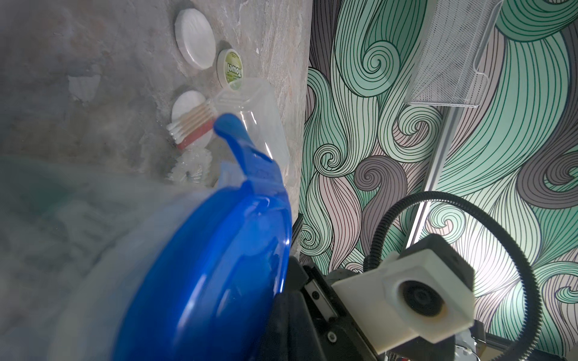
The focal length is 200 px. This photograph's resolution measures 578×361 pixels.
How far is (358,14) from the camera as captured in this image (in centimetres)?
57.2

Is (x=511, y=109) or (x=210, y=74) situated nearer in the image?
(x=210, y=74)

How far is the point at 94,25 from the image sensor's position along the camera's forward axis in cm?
13.0

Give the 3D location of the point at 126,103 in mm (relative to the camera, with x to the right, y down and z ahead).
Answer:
(-121, -58, 155)

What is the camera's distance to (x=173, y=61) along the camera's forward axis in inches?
7.30

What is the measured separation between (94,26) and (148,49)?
36 mm

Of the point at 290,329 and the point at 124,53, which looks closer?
the point at 290,329

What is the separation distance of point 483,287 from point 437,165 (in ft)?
1.50

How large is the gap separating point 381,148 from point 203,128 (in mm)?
601

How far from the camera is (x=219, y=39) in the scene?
23.4 centimetres

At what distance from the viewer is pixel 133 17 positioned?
0.15 metres

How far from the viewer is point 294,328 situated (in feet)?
0.23

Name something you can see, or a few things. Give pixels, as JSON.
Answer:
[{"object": "clear cup", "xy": [253, 119]}, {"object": "blue-lidded clear container", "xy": [203, 282]}]

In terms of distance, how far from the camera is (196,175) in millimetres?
230

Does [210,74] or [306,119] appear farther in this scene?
[306,119]

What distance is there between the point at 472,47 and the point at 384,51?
19.6 centimetres

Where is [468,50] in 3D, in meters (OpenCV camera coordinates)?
(0.434, -0.297, 0.478)

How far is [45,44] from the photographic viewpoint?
0.11 meters
